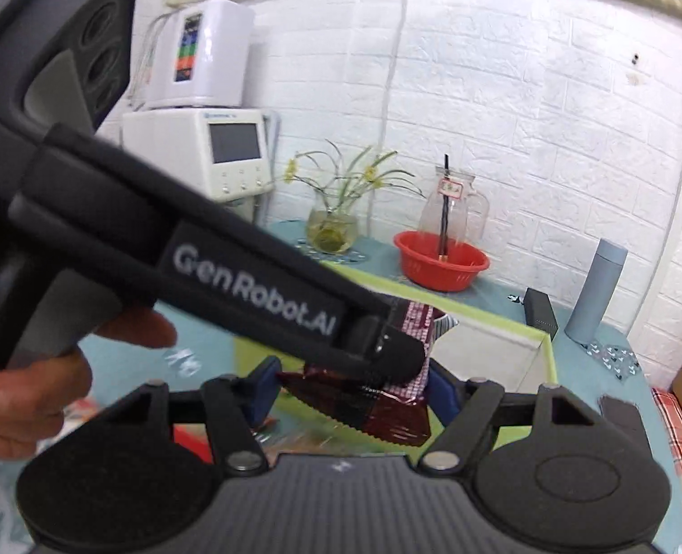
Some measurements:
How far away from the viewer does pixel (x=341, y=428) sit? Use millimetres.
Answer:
260 mm
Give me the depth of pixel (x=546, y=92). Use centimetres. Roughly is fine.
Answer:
49 cm
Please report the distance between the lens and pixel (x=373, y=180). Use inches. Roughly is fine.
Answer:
25 in
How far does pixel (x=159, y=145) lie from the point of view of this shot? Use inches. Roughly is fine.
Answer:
28 in
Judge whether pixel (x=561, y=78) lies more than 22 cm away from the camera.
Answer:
Yes
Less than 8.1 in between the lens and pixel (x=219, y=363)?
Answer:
No
